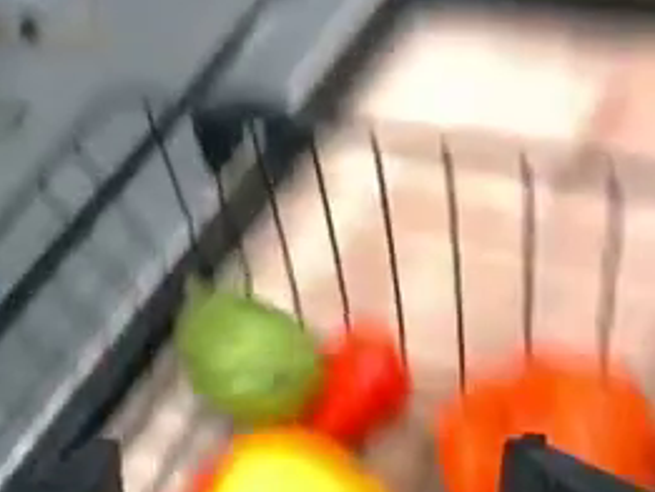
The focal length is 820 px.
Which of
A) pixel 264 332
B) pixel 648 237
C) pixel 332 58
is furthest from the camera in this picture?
pixel 332 58

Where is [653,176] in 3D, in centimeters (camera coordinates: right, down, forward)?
(15.7, -3.2, 41.9)

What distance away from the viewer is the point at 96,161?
1956mm

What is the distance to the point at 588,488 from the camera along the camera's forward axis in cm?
8.9

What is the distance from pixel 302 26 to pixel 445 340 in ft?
0.823

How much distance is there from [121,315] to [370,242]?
13.8 centimetres

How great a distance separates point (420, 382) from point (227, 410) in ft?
0.301

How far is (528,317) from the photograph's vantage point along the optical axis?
38.3 centimetres

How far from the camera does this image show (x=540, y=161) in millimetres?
443

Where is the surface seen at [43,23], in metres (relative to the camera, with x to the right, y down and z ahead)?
(-0.889, -0.691, 2.538)

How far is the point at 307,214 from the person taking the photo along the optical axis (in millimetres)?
463

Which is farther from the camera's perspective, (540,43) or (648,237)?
(540,43)

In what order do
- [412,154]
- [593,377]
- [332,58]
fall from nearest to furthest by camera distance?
1. [593,377]
2. [412,154]
3. [332,58]

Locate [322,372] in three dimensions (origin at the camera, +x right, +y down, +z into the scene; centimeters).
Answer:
(-0.3, 5.6, 35.6)

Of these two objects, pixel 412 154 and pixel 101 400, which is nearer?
pixel 101 400

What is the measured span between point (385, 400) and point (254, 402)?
5.8 centimetres

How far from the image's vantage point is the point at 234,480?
0.935 feet

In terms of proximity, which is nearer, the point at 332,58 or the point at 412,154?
the point at 412,154

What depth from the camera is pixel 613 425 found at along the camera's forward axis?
277 millimetres

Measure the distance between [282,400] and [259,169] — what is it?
0.173m

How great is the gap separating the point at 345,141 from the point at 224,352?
0.189m

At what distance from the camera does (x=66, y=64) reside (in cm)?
235.5

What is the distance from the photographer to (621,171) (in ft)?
1.398
